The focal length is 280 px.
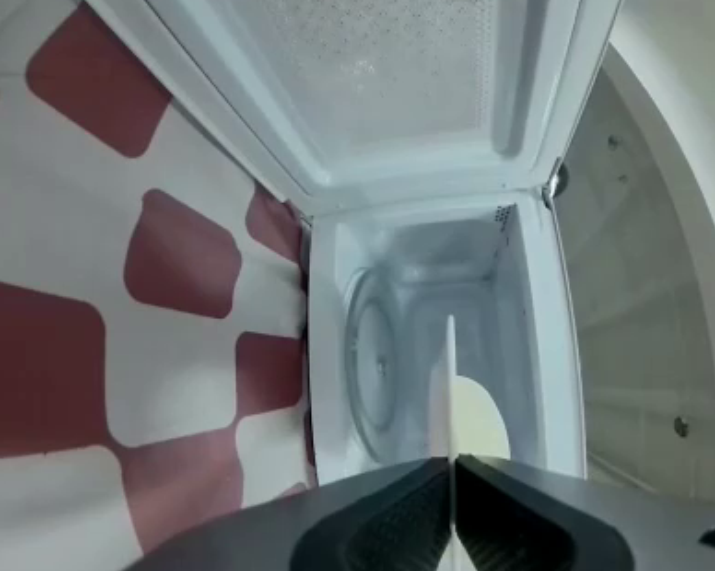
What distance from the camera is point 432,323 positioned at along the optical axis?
1.589 ft

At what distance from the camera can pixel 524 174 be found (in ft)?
0.651

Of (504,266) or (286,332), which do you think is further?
(504,266)

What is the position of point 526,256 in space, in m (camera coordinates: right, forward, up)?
(0.145, 0.214, 0.029)

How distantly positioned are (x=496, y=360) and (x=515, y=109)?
39.2 cm

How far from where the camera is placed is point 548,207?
21.7cm

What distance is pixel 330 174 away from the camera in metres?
0.237

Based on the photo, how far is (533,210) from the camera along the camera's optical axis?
22.0 cm

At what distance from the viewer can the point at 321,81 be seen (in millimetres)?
158

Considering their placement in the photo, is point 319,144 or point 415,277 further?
point 415,277

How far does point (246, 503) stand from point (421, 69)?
0.308m

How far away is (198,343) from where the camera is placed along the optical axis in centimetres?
17.8

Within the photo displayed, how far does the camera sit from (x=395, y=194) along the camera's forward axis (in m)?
0.252

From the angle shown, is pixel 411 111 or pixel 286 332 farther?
pixel 286 332

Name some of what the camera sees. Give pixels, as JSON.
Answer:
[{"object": "plate", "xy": [450, 384]}]

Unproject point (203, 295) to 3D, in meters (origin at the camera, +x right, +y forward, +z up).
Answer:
(-0.105, 0.190, -0.005)

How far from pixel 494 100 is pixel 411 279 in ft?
1.150

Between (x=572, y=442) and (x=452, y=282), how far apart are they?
34.6cm
